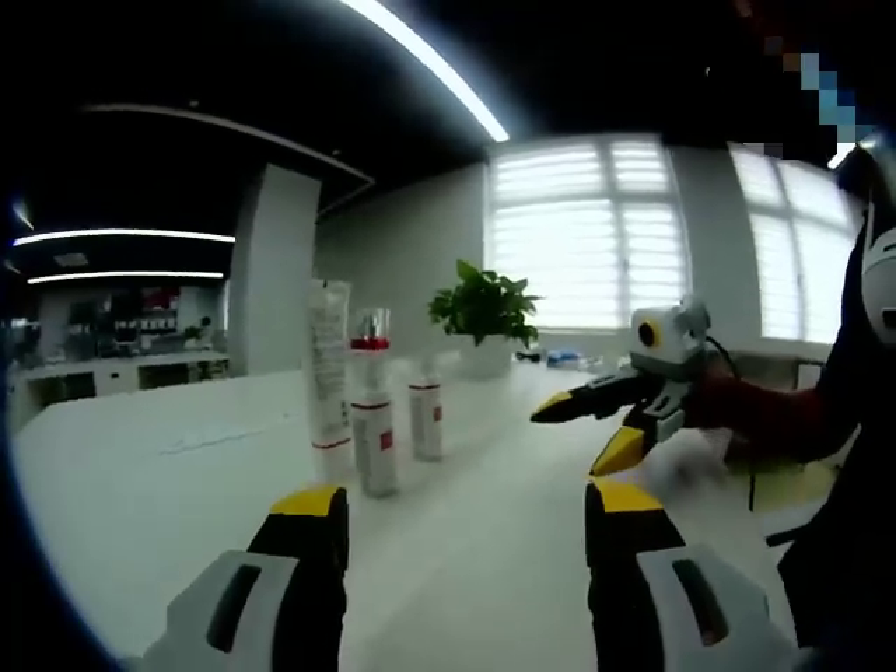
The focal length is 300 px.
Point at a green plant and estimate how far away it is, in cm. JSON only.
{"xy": [490, 304], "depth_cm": 92.4}
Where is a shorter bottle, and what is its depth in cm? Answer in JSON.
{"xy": [424, 388], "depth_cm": 29.4}
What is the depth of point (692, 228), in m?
1.63
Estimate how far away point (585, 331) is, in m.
2.16
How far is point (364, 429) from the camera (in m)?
0.21
